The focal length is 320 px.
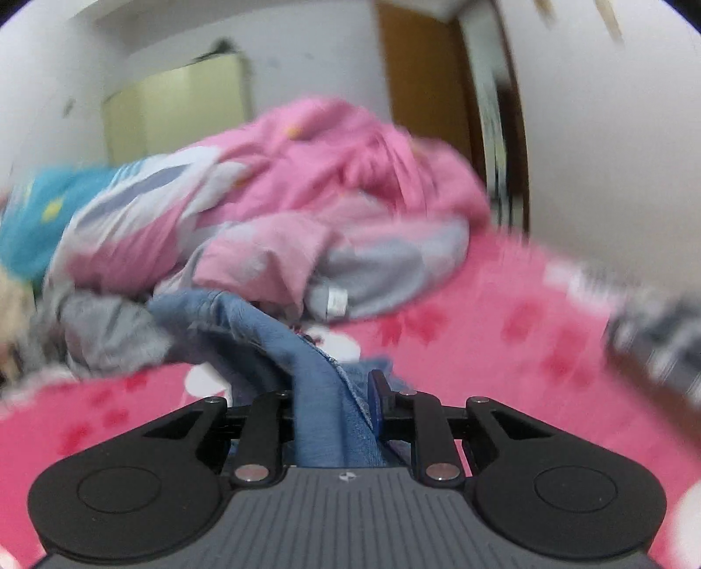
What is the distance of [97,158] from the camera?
1.58 meters

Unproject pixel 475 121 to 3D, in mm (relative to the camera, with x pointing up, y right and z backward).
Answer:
(1394, 987, -2149)

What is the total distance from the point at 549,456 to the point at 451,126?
251.6 centimetres

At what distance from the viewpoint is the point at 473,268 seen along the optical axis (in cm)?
62.3

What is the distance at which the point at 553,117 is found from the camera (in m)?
1.24

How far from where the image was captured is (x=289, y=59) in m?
1.96

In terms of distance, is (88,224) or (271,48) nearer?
(88,224)

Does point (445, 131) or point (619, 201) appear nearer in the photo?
point (619, 201)

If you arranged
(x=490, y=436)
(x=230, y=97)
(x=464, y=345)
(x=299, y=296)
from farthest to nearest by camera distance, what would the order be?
(x=230, y=97)
(x=299, y=296)
(x=464, y=345)
(x=490, y=436)

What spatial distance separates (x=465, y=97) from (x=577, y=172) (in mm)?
1305

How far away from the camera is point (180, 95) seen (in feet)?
5.37

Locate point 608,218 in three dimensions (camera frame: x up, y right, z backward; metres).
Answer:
(0.363, 1.151, -1.079)

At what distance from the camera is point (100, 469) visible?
45 millimetres

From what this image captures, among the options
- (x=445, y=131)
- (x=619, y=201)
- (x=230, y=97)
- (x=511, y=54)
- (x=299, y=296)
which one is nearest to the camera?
(x=299, y=296)

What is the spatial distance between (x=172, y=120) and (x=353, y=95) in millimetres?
1305

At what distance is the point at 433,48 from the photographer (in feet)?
5.99

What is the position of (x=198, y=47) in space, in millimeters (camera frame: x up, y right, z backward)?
(1985, -1176, -1798)

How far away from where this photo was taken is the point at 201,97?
167.9 cm

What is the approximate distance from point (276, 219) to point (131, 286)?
32.6cm

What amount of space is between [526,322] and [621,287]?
0.805ft

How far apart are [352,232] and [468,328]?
25.1 centimetres

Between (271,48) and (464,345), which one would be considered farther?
(271,48)

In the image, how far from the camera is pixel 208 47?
1.81m
